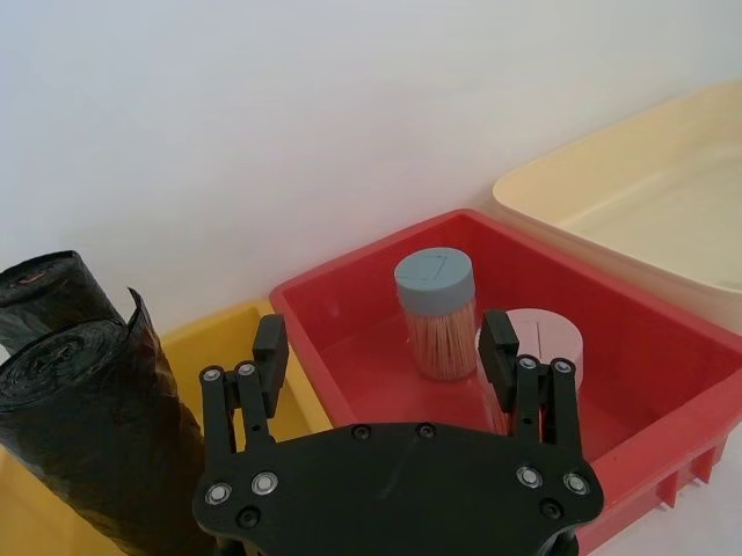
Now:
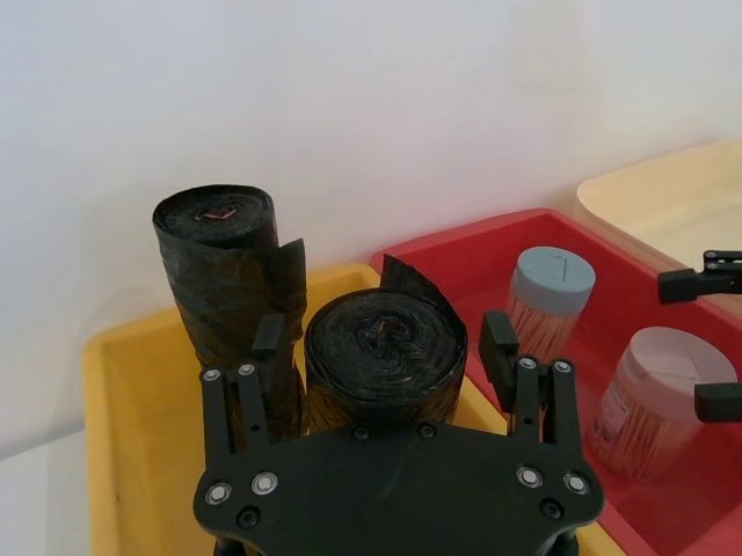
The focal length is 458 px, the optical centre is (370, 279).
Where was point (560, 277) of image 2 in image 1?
[432, 276]
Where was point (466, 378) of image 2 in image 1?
[315, 392]
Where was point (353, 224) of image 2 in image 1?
[242, 263]
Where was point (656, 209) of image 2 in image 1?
[614, 183]
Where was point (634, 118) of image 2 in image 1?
[545, 100]
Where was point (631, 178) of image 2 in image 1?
[563, 159]
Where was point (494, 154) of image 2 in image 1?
[381, 169]
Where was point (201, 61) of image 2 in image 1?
[37, 155]
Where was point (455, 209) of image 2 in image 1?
[356, 229]
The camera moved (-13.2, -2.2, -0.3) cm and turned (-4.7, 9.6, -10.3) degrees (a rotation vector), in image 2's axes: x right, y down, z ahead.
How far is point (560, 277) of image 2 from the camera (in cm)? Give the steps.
In image 1: (432, 276)
Lens distortion: small
With the camera's turn undone = (432, 276) rotated by (4.7, -9.6, 10.3) degrees = (358, 243)
Shift in x = 358 - 560 = -202 px
Pixels from centre = 358 - 370 = -12 px
Depth = (focal length * move right - pixels from centre * move ahead) / shift = (458 * (-13.2) - (-12) * (-0.3)) / (-202) = (-6045.6 - 3.6) / (-202) = -6049.2 / (-202) = 29.9 cm
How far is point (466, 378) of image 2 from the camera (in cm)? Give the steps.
In image 1: (315, 392)
Lens distortion: small
With the camera's turn undone = (315, 392) rotated by (4.7, -9.6, 10.3) degrees = (220, 338)
Shift in x = 220 - 466 = -246 px
Pixels from centre = 220 - 370 = -150 px
Depth = (focal length * move right - pixels from centre * move ahead) / shift = (458 * (-13.2) - (-150) * (-0.3)) / (-246) = (-6045.6 - 45) / (-246) = -6090.6 / (-246) = 24.8 cm
